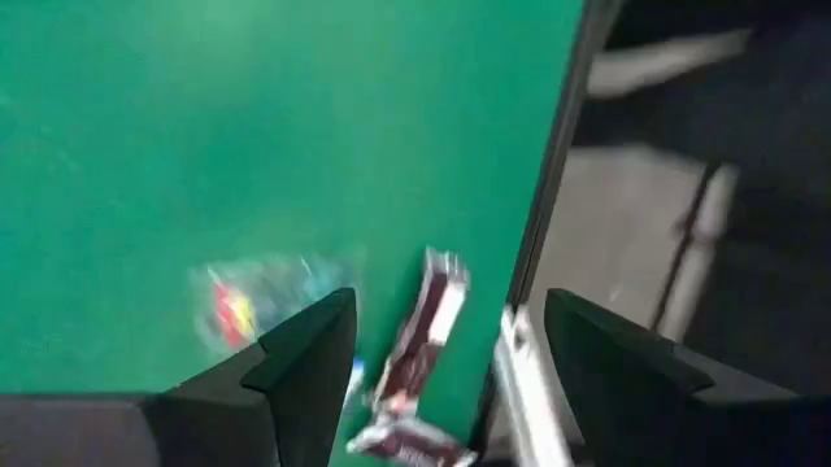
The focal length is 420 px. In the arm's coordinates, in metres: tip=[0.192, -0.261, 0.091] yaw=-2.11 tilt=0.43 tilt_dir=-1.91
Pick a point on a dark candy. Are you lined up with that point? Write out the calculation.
Dark candy: at (418, 340)
Spot straight below the gripper: (349, 224)
Offset right in the picture ≈ 0.035 m
Offset up in the picture ≈ -0.068 m
Picture right, in the arm's axes = (cos(yaw), sin(yaw)) = (cos(-2.11), sin(-2.11)) = (-0.513, -0.858)
Picture up, in the arm's axes = (-sin(yaw), cos(yaw)) = (0.858, -0.513)
Move = offset right × picture right + offset up × picture up = 0.035 × (-0.513, -0.858) + (-0.068) × (0.858, -0.513) = (-0.076, 0.005) m
Goal = tip + move = (0.192, -0.261) + (-0.076, 0.005) = (0.116, -0.256) m
Distance to move = √((-0.076)² + 0.005²) = 0.076 m
Lined up (within 0.02 m)? 0.076 ≥ 0.02, so no
